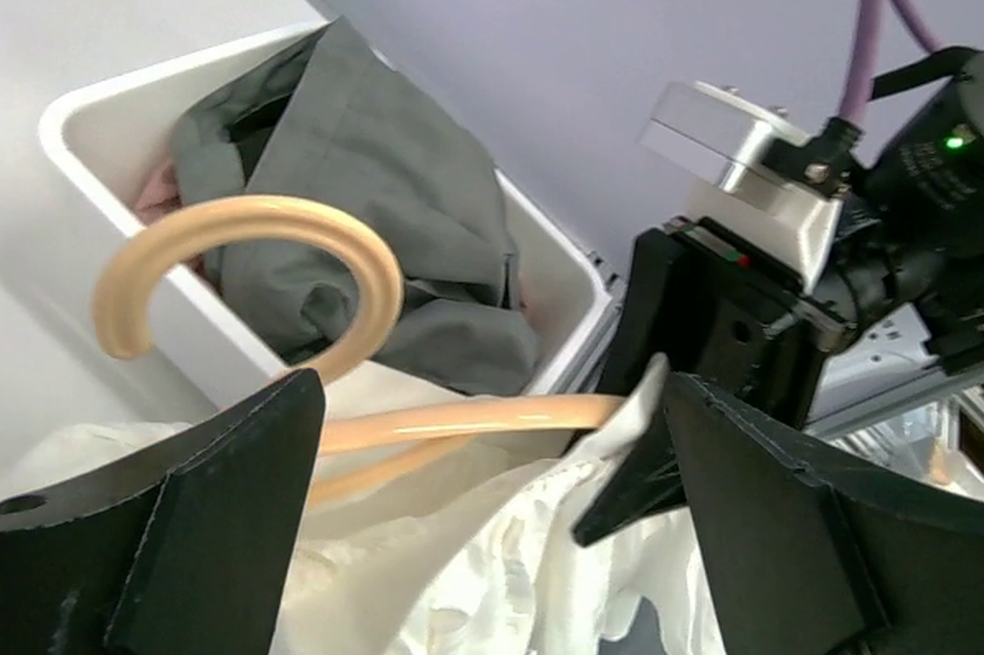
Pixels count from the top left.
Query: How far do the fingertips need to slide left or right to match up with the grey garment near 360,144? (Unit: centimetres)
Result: left by 10.7cm
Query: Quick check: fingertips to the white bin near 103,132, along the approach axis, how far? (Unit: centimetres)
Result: 26.8cm
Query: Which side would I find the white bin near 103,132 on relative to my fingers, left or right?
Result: left
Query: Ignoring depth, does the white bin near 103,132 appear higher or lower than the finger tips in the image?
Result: higher
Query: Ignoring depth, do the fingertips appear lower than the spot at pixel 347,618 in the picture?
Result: no
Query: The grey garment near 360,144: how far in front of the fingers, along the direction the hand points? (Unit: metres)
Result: 0.311m
